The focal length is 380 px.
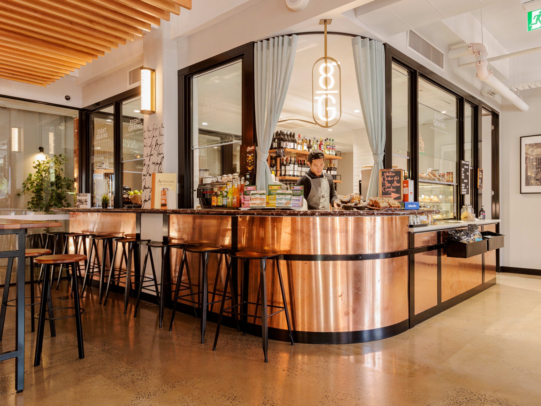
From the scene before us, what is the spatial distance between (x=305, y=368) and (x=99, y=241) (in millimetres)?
4275

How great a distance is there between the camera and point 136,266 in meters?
5.02

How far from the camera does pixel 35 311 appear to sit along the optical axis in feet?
15.2

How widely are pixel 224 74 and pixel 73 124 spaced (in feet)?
13.4

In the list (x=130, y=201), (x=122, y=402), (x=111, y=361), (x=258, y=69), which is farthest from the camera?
(x=130, y=201)

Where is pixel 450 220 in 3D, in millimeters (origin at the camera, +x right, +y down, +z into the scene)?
(3057, 296, 6409)

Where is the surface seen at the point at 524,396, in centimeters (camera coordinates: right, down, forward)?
(169, 129, 251)

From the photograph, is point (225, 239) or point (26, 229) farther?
point (225, 239)

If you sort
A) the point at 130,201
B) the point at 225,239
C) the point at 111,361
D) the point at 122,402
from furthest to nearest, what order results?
1. the point at 130,201
2. the point at 225,239
3. the point at 111,361
4. the point at 122,402

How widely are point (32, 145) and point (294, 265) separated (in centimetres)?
608

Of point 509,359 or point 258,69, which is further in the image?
point 258,69

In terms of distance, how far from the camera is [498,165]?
7941 mm

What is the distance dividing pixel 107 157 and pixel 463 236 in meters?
6.18

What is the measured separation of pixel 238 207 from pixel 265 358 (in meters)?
1.68

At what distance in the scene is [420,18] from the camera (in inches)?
175

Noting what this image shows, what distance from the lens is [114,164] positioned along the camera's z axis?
7027 mm

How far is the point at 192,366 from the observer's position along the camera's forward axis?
9.71 feet

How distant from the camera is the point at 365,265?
11.4ft

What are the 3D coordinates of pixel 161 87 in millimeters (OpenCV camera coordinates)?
(-1606, -1697, 5642)

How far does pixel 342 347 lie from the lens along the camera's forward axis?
335cm

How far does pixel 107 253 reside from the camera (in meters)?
5.76

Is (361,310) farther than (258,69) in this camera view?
No

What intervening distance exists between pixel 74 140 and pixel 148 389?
6.48m
